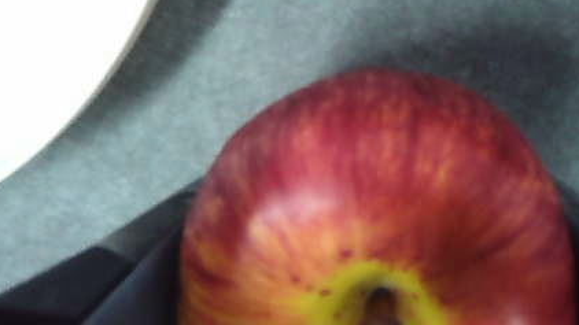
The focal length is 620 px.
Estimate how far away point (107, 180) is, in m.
0.165
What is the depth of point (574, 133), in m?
0.148
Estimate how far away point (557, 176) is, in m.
0.149
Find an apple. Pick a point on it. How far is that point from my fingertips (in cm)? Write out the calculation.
Where the fingertips would meet: at (376, 190), depth ≈ 13.4 cm
Apple: at (380, 213), depth ≈ 8.6 cm
Ahead = object depth − fingertip depth = 8.6 − 13.4 = -4.8 cm
Right of the fingertips ≈ 0.1 cm
Down from the fingertips ≈ -0.6 cm
Distance = √(ahead² + right² + down²) = √((-4.8)² + 0.1² + (-0.6)²) = 4.8 cm
